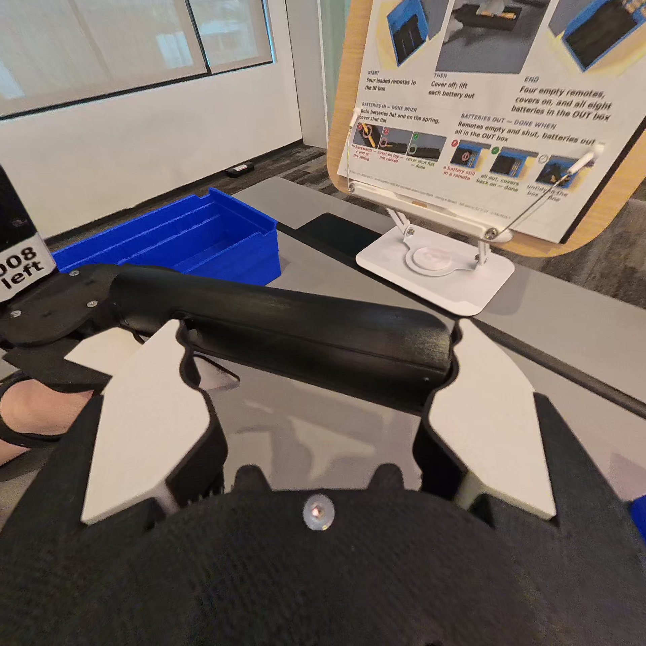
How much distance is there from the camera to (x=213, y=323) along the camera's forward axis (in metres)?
0.124

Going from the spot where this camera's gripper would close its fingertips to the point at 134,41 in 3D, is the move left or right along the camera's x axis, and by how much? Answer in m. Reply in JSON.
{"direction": "left", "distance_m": 1.390}

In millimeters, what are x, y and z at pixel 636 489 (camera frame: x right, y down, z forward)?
(282, 149, 244)

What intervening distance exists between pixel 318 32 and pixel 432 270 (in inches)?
126.13

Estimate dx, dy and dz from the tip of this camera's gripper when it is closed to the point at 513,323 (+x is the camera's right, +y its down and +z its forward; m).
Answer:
(0.265, 0.007, 0.228)

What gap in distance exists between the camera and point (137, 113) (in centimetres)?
214.7

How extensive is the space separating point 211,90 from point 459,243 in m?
2.993

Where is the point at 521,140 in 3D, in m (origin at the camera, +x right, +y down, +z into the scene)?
(0.186, -0.171, 0.253)

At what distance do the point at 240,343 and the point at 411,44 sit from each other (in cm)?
37.2

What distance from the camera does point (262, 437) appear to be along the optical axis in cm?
30.1

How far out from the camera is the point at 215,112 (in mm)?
2509

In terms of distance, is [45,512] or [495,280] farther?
[495,280]

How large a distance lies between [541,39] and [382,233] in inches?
13.03

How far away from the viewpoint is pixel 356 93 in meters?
0.348

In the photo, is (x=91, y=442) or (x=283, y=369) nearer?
(x=91, y=442)

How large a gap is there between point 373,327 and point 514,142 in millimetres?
285

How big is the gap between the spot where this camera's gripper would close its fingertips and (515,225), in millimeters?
249

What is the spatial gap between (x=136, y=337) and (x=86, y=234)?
9.264 feet

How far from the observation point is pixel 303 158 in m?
2.985

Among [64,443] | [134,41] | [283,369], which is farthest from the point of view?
[134,41]

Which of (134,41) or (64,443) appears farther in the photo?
(134,41)

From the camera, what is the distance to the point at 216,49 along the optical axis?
7.687ft

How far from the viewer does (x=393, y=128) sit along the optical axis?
1.076 ft

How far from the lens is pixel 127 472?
0.198ft

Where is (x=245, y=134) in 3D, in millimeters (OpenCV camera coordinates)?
(-794, -1936, 2787)

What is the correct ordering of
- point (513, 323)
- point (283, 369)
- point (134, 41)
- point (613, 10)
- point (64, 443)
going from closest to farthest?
1. point (64, 443)
2. point (283, 369)
3. point (613, 10)
4. point (513, 323)
5. point (134, 41)

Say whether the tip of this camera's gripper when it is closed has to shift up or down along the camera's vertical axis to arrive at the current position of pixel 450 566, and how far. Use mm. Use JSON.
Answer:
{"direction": "down", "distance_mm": 46}
